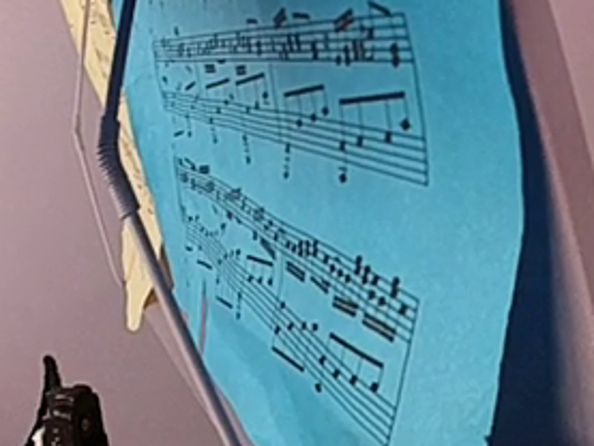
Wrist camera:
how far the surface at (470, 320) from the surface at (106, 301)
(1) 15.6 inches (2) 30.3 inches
2
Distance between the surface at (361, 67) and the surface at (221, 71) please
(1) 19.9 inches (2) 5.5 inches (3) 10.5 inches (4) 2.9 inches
4
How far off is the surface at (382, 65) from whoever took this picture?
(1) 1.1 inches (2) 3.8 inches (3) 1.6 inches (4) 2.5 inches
2
